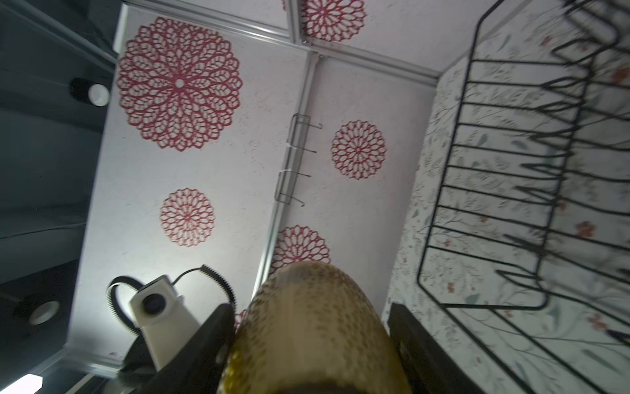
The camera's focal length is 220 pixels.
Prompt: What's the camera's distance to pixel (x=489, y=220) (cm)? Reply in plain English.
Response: The depth of pixel (x=489, y=220) is 33.8 centimetres.

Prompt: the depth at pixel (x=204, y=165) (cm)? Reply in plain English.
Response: From the viewpoint of this photo, pixel (x=204, y=165) is 67.9 centimetres away.

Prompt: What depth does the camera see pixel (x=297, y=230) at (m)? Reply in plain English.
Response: The distance from the camera to pixel (x=297, y=230) is 0.686 metres.

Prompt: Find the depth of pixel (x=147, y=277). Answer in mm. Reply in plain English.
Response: Along the camera's viewing axis, pixel (x=147, y=277) is 686 millimetres out.

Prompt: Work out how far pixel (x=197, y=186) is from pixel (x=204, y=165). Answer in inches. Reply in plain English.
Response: The distance of pixel (x=197, y=186) from pixel (x=204, y=165) is about 2.4 inches.

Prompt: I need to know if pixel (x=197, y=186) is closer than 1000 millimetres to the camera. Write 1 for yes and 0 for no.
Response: 1

